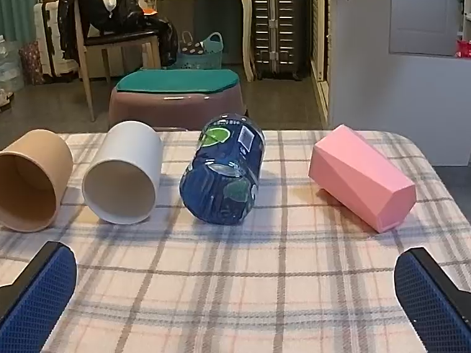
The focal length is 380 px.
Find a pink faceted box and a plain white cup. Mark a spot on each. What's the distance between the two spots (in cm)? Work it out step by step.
Pink faceted box: at (349, 169), depth ≈ 33.1 cm
Plain white cup: at (121, 177), depth ≈ 33.8 cm
Gap in the image plane ≈ 20.6 cm
Depth gap = 33.8 - 33.1 = 0.7 cm
Total distance = √(gap in the image plane² + depth gap²) = √(20.6² + 0.7²) = 20.6 cm
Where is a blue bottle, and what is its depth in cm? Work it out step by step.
Pixel: (218, 185)
Edge pixels: (191, 162), (258, 176)
Size in the image = √((258 - 191)² + (176 - 162)²) = 68 px
Actual size ≈ 6.1 cm
Depth = focal length × actual size / size in the image = 380 × 6.1 / 68 = 34.1 cm
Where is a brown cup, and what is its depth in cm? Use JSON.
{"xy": [22, 183], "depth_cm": 38.7}
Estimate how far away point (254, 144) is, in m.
0.374
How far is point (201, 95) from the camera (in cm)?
85.4
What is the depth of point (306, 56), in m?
2.520
